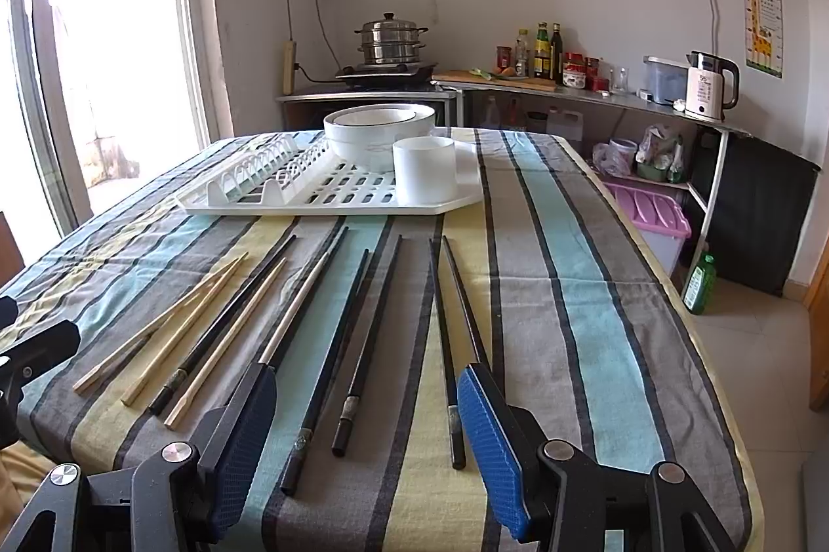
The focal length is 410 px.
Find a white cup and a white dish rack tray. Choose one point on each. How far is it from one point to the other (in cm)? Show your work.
White cup: at (426, 176), depth ≈ 40.5 cm
White dish rack tray: at (266, 185), depth ≈ 44.8 cm
Difference in the image plane ≈ 17.6 cm
Depth difference = 44.8 − 40.5 = 4.3 cm
Total distance = √(difference in the image plane² + depth difference²) = √(17.6² + 4.3²) = 18.1 cm
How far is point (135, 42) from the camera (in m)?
2.230
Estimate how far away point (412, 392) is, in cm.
22.8
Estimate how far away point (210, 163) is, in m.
0.695
